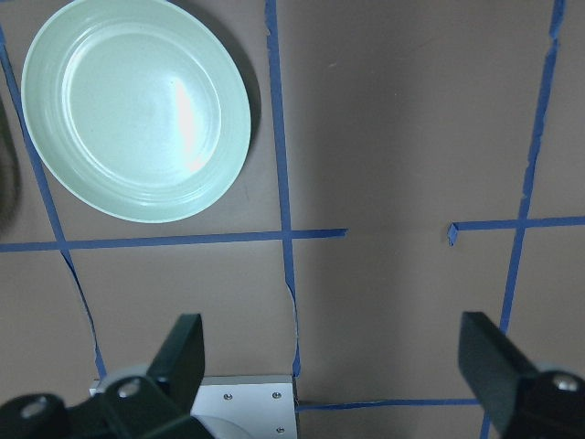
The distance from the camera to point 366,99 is 15.1 inches.
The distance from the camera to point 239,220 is 17.2 inches.
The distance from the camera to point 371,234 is 17.3 inches.
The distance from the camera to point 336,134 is 15.6 inches.
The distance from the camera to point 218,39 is 14.3 inches.
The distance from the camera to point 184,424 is 3.1 inches.
